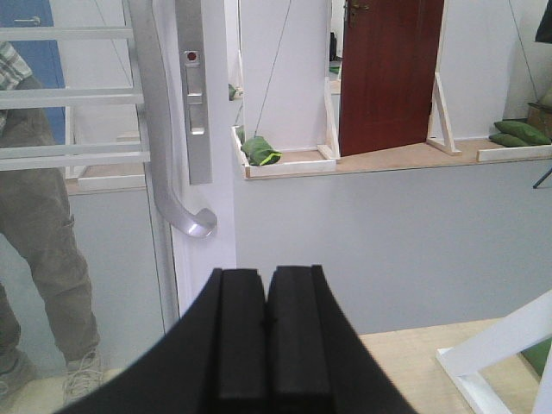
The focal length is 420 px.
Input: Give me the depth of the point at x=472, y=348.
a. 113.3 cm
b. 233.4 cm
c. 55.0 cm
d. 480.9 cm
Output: a
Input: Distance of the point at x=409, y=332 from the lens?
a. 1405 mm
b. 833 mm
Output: a
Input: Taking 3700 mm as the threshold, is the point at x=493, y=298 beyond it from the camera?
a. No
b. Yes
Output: a
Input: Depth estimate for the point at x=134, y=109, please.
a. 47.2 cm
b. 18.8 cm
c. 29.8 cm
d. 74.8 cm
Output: a
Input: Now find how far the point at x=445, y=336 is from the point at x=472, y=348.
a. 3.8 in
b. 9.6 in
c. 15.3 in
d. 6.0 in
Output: b
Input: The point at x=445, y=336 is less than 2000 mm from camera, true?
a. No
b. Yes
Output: b
